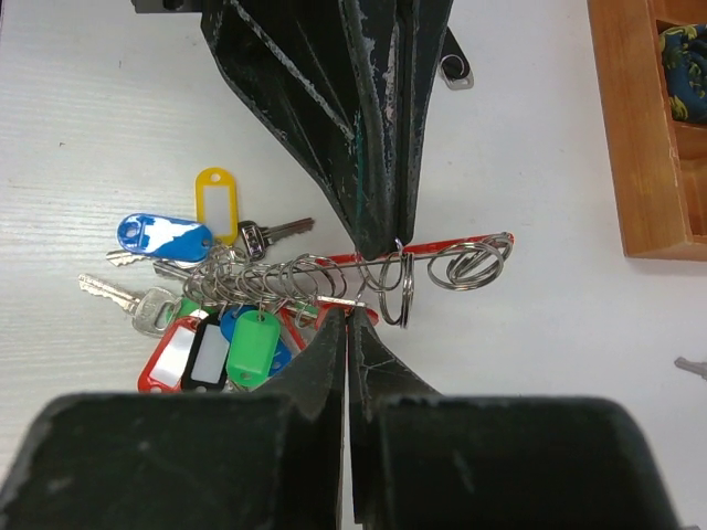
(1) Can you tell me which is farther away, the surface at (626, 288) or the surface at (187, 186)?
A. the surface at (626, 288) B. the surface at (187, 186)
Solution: A.
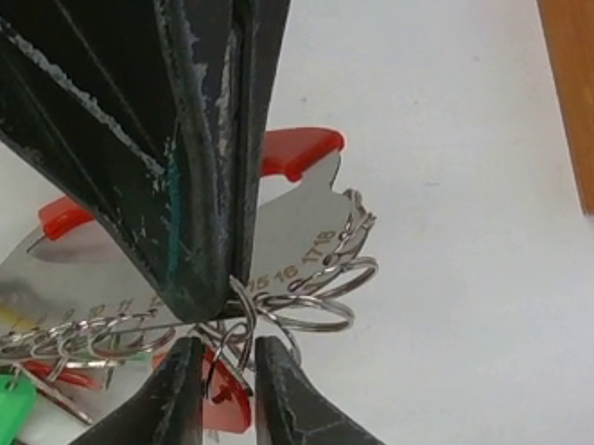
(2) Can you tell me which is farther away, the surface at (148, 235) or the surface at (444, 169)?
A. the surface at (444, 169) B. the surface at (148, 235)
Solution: A.
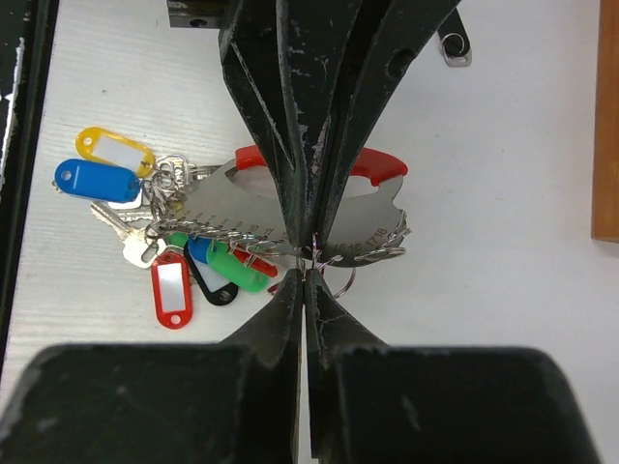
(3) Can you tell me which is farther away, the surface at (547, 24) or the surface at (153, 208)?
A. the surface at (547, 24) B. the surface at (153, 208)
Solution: A.
